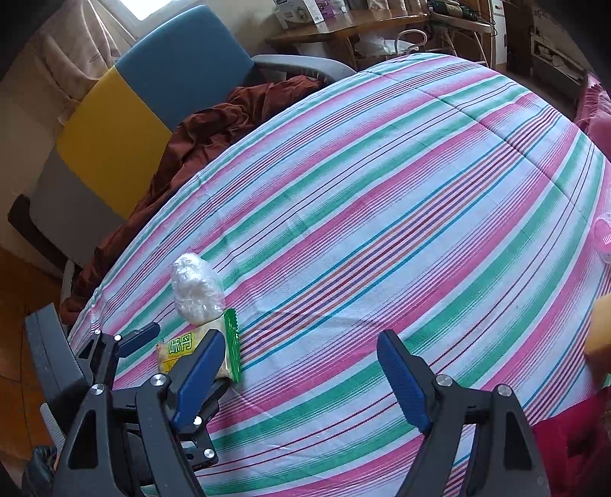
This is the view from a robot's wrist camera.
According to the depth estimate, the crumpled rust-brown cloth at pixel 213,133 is 17.1 inches from the camera.
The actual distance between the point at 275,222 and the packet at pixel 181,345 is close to 5.8 inches.
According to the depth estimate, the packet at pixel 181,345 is 7.4 inches from the camera.
